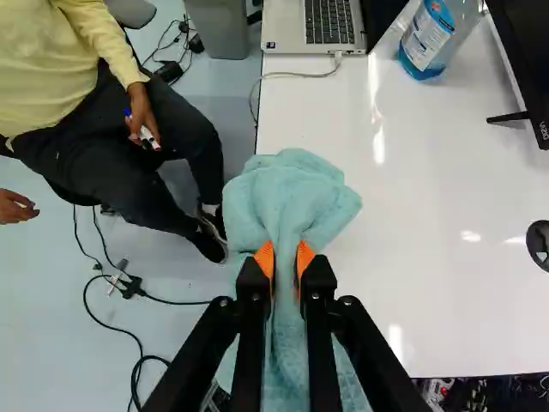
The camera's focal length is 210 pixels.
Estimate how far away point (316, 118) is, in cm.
39.4
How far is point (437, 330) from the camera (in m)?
0.297
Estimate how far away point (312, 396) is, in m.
0.079
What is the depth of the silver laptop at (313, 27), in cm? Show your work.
Actual size: about 22.1 cm
Opposite edges: (262, 27), (364, 27)
Size in pixels = 364 - 262 = 102 px
Depth = focal length * actual size / size in pixels = 210 * 22.1 / 102 = 45.5 cm
